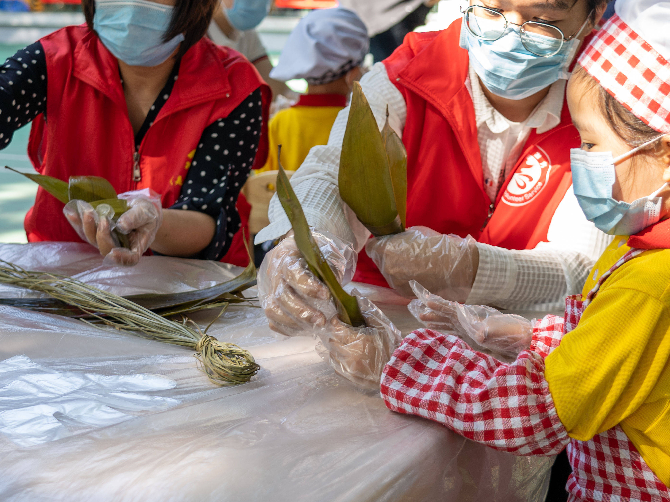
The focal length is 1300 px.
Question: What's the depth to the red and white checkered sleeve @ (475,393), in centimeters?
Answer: 147.7 cm.

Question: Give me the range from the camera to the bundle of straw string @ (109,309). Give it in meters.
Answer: 1.745 m.

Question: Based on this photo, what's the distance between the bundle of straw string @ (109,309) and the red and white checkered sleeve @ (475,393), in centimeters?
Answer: 55.0 cm.

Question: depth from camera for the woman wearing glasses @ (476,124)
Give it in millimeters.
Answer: 2039 mm.

